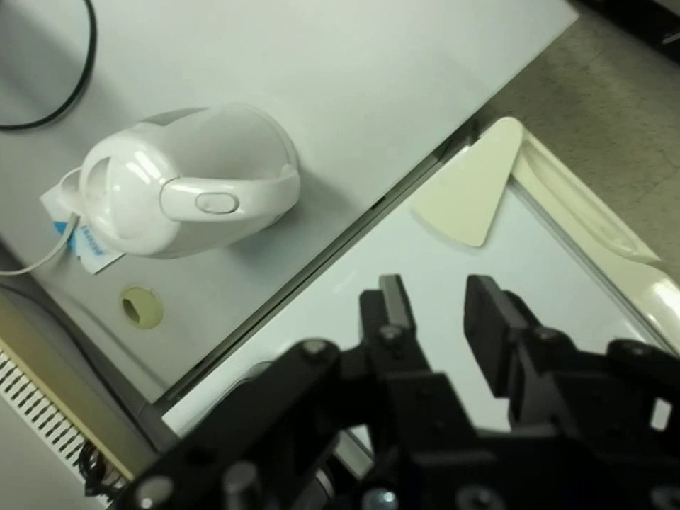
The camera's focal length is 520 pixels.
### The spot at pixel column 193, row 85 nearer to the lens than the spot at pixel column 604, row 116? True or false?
True

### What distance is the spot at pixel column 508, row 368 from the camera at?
About 13.4cm

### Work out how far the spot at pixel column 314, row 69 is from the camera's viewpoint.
About 61.3cm

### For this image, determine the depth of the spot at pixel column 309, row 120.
About 63.1cm

